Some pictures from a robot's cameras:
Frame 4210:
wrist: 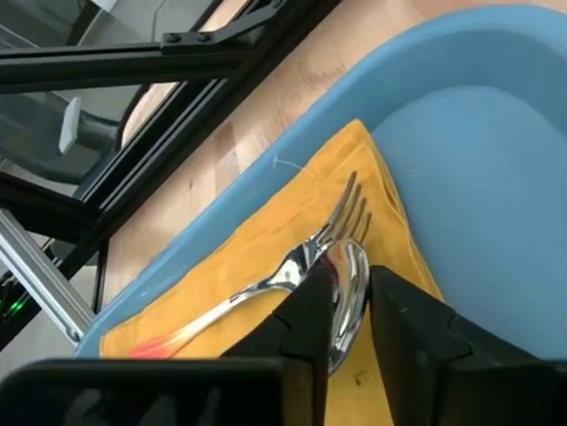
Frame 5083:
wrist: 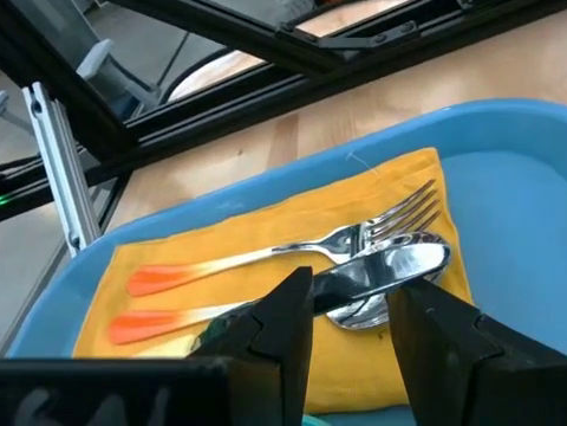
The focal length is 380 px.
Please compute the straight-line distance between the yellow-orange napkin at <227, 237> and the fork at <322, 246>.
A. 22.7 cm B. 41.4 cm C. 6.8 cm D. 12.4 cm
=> C
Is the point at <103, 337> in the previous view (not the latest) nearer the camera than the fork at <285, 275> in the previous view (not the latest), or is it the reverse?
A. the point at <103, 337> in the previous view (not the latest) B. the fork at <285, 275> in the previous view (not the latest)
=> B
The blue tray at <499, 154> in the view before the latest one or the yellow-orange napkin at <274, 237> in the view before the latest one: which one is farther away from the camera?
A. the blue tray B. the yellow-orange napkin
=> B
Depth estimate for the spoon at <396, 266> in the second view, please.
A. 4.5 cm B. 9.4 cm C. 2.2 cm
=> B
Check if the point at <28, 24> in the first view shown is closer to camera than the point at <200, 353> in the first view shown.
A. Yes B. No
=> B
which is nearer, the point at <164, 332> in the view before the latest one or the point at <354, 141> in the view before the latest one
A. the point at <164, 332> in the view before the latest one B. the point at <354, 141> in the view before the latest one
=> B
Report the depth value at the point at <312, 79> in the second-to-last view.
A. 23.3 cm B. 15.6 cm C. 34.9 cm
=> A
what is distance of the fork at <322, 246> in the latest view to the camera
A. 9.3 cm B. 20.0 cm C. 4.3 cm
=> B
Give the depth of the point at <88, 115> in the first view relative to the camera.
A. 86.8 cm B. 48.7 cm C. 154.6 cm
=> C
